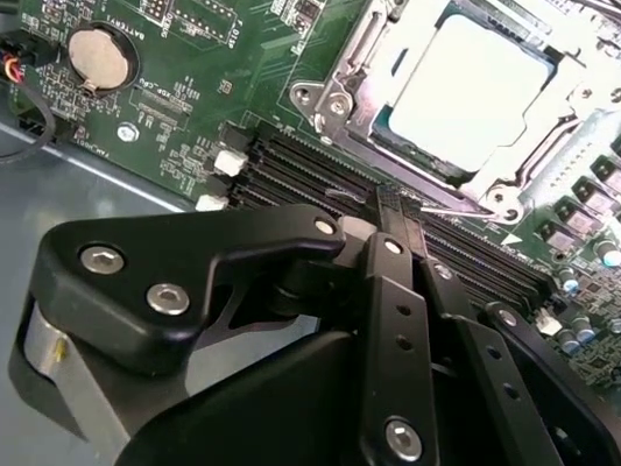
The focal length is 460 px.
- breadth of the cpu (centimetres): 4
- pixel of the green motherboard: (192, 75)
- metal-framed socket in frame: yes
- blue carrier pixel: not in this picture
